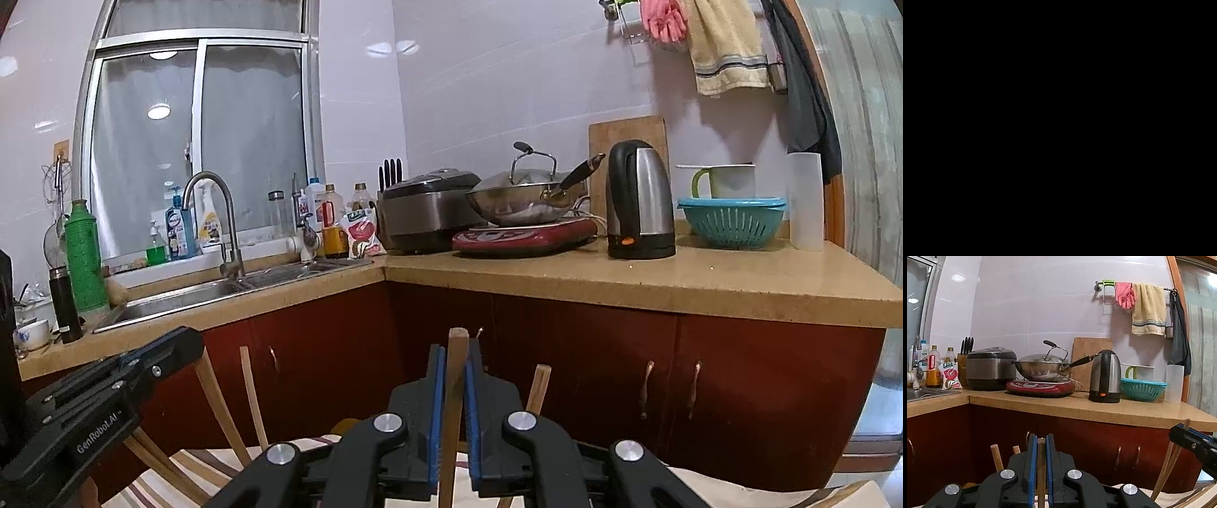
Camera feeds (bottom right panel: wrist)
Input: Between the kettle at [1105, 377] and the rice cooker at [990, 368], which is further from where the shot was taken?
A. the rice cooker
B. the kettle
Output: A
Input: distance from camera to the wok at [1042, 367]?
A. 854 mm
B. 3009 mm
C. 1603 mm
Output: A
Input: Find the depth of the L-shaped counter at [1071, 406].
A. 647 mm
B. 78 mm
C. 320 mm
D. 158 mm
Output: A
